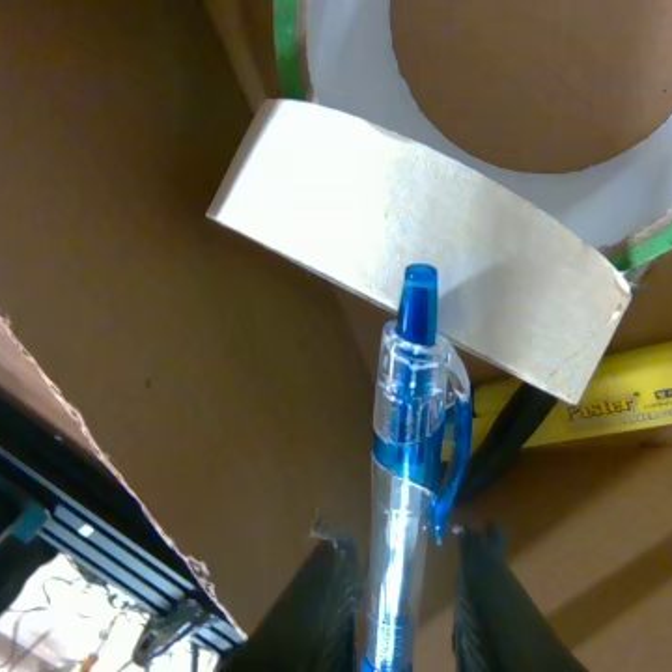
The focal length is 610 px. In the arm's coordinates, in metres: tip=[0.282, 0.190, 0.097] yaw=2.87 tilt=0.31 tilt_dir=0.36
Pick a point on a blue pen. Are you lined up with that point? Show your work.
Blue pen: at (422, 383)
Where the gripper would land: (499, 250)
Offset right in the image ≈ 0.000 m
Offset up in the image ≈ 0.025 m (as if seen from straight overhead; perspective puts the point's pixel below the landing spot)
Image right, in the arm's axes = (cos(yaw), sin(yaw)) = (cos(2.87), sin(2.87)) = (-0.963, 0.268)
Image up, in the arm's axes = (-sin(yaw), cos(yaw)) = (-0.268, -0.963)
Move = offset right × image right + offset up × image up = 0.000 × (-0.963, 0.268) + 0.025 × (-0.268, -0.963) = (-0.007, -0.024) m
New position = tip + move = (0.282, 0.190) + (-0.007, -0.024) = (0.275, 0.166) m
Distance to move = √((-0.007)² + (-0.024)²) = 0.025 m
Lined up (within 0.02 m)? 0.025 ≥ 0.02, so no
